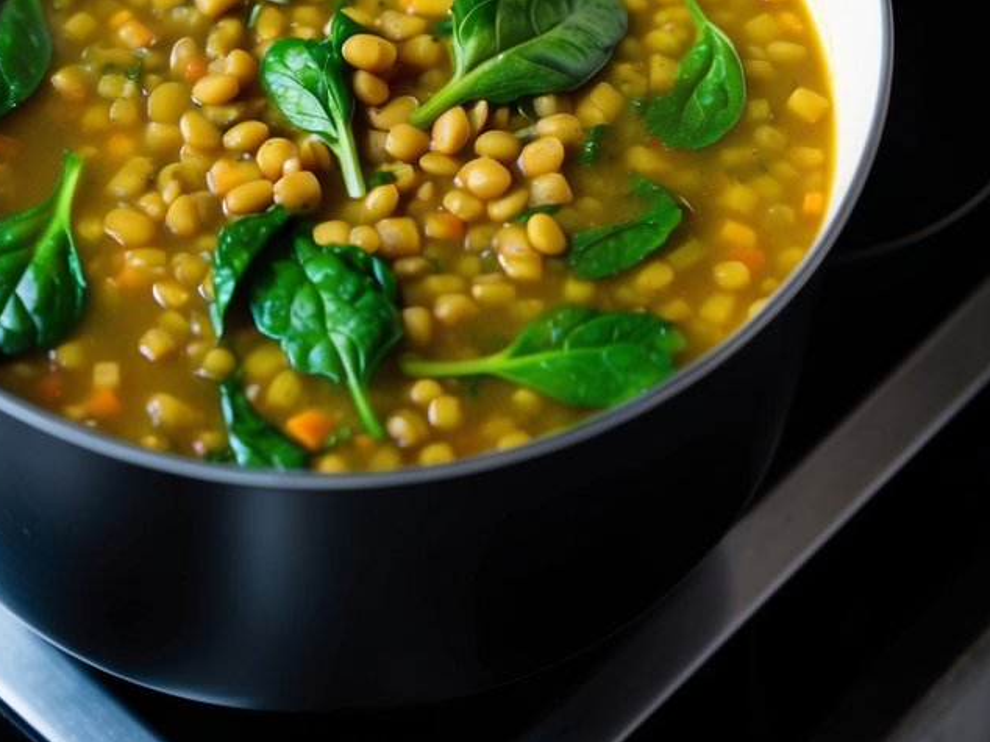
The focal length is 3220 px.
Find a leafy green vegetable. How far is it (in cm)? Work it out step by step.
Pixel: (573, 358)
Edge pixels: (402, 369), (681, 347)
Size in pixels = √((681 − 402)² + (369 − 347)²) = 280 px
Actual size ≈ 6.1 cm
Distance from the camera = focal length × actual size ÷ size in pixels = 3220 × 6.1 ÷ 280 = 70.2 cm
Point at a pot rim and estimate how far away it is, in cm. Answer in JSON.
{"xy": [303, 475], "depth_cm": 63.4}
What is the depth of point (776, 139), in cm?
76.5
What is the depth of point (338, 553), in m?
0.655
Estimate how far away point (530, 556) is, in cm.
67.7
